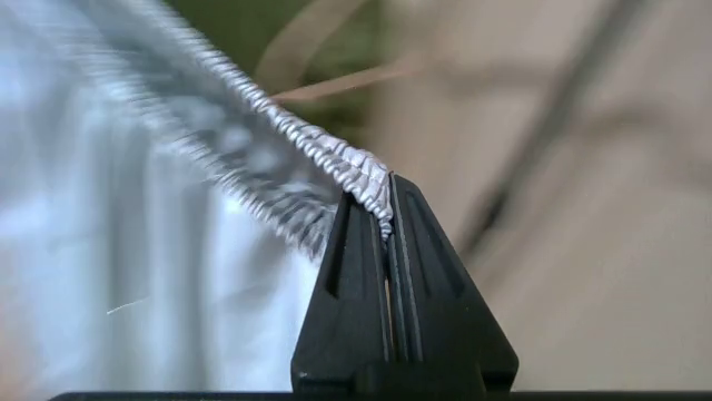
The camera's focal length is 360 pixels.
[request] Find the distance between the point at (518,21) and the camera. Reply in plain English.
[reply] The camera is 55.7 centimeters from the point at (518,21).
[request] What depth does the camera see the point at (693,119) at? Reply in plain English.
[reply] I'd say 54.7 centimeters.
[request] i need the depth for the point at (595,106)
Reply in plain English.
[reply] Approximately 58.0 centimeters.
